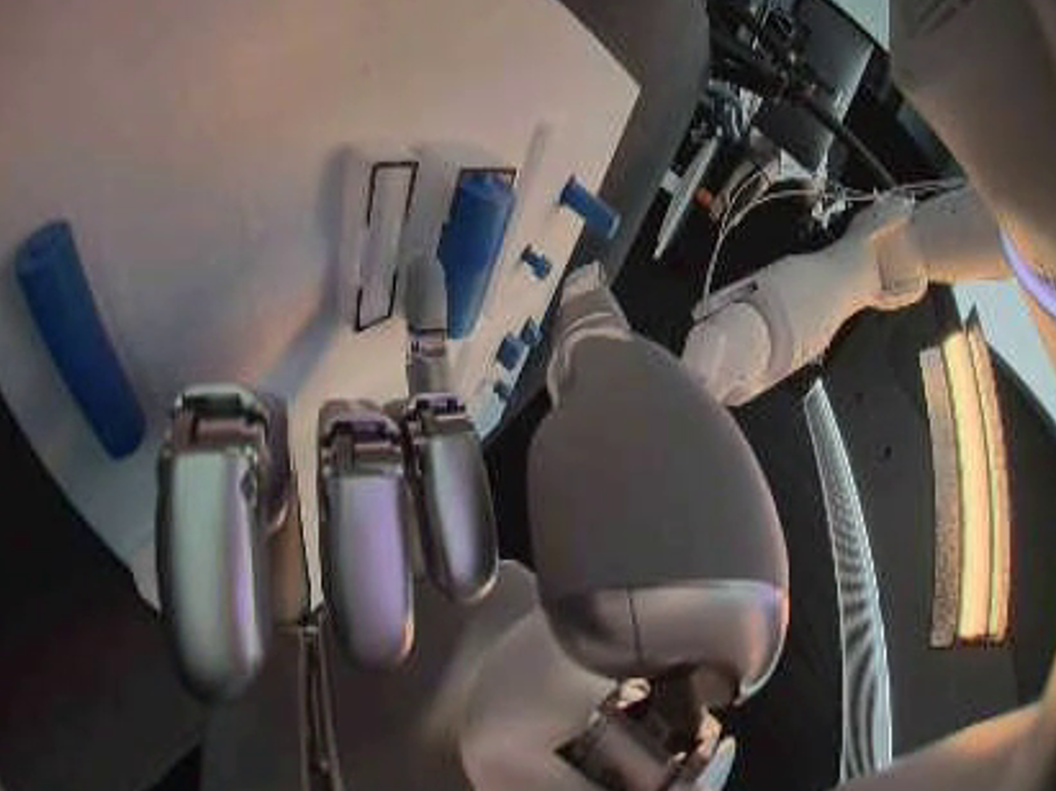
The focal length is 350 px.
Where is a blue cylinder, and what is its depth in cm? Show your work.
Position in the image: (471, 240)
Opposite edges: (440, 245), (494, 262)
Span in pixels = sqrt((494 - 440)^2 + (262 - 245)^2) = 57 px
True span ≈ 2.3 cm
Depth = focal length * true span / span in pixels = 350 * 2.3 / 57 = 14.1 cm
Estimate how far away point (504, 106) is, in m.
0.143
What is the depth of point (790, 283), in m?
0.334
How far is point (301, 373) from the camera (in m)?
0.130
